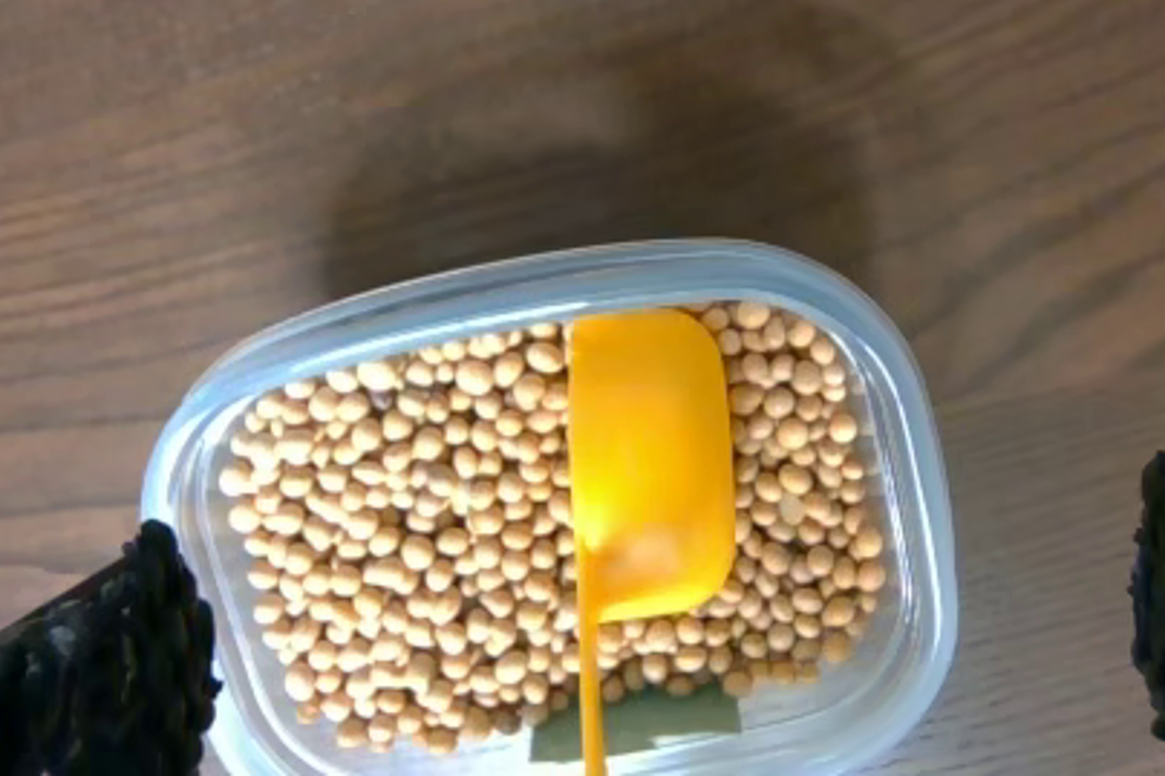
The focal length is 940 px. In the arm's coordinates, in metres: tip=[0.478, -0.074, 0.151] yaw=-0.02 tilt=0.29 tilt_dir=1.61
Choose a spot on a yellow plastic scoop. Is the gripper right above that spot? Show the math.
Yellow plastic scoop: at (647, 388)
Spot straight below the gripper: (644, 364)
Gap right in the image ≈ 0.000 m
Gap up in the image ≈ -0.005 m
Image right, in the arm's axes = (cos(yaw), sin(yaw)) = (cos(-0.02), sin(-0.02)) = (1.000, -0.020)
Image up, in the arm's axes = (-sin(yaw), cos(yaw)) = (0.020, 1.000)
Move = gap right × image right + gap up × image up = 0.000 × (1.000, -0.020) + (-0.005) × (0.020, 1.000) = (0.000, -0.005) m
Goal = tip + move = (0.478, -0.074) + (0.000, -0.005) = (0.478, -0.079) m
Distance to move = √(0.000² + (-0.005)²) = 0.005 m
Lined up (within 0.02 m)? 0.005 < 0.02, so yes
